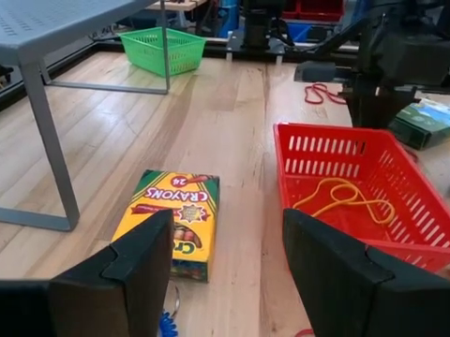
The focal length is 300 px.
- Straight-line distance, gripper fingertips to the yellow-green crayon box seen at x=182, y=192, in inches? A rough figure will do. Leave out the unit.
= 6
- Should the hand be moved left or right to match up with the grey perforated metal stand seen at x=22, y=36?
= left
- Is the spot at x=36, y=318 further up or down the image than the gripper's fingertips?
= down
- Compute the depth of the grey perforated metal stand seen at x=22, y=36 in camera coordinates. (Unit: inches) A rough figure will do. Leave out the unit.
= 7
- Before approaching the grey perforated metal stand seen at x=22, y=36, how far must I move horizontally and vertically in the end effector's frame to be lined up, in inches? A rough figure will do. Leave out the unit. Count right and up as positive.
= [-5, 3]
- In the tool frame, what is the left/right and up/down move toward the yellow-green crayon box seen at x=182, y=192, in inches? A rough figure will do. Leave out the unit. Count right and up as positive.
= [-1, -2]
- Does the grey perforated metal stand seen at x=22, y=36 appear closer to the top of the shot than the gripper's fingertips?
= yes
